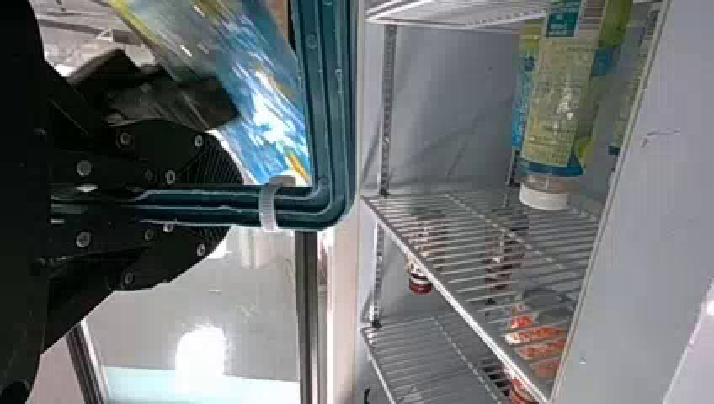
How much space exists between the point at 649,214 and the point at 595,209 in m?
0.53

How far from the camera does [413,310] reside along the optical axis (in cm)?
74.6

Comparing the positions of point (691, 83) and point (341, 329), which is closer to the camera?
point (691, 83)

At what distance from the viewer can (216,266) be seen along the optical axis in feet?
2.35

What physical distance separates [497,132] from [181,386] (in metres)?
0.85

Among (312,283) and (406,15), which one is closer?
(406,15)

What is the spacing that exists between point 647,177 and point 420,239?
425 mm

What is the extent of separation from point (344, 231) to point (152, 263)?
20.58 inches

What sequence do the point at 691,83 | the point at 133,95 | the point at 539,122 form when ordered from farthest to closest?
the point at 539,122 > the point at 133,95 > the point at 691,83

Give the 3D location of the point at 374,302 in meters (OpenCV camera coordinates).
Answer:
(0.034, 0.198, 0.711)

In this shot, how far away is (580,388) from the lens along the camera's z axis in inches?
6.36

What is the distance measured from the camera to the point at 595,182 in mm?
593

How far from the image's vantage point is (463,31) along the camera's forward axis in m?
0.59

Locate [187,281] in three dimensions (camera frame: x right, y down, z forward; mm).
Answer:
(-336, 161, 718)

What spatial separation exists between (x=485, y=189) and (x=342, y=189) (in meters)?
0.66

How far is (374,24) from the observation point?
1.795 ft

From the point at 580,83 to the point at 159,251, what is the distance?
11.62 inches

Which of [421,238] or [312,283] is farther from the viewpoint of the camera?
[312,283]

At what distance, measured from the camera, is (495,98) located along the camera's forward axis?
0.66 meters

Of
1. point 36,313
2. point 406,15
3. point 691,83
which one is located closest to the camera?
point 36,313

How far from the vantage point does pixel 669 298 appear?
5.04 inches

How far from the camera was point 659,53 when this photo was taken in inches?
4.93

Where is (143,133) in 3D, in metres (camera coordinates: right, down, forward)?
(-0.067, -0.021, 0.114)
